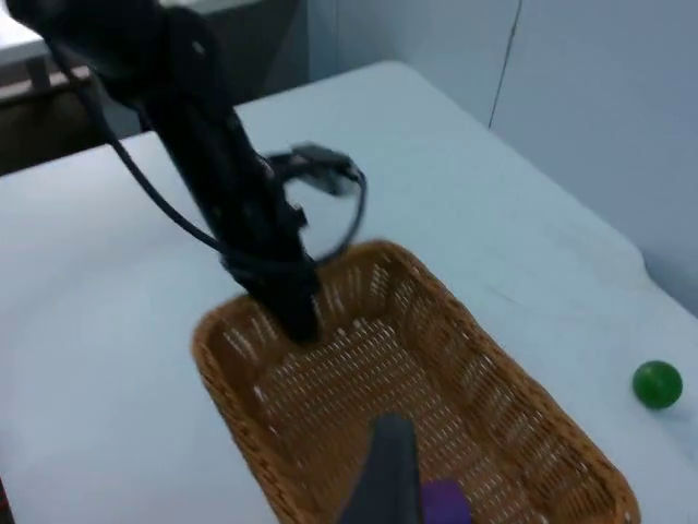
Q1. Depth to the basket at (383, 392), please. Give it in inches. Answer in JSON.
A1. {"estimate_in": 24}

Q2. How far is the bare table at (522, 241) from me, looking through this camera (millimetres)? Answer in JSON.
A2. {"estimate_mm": 804}

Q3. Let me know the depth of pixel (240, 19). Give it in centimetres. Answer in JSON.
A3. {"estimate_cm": 129}

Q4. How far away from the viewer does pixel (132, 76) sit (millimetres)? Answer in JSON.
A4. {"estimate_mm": 417}

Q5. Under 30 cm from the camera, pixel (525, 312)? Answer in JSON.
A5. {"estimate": false}

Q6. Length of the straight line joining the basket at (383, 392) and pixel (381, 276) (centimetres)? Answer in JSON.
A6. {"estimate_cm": 11}

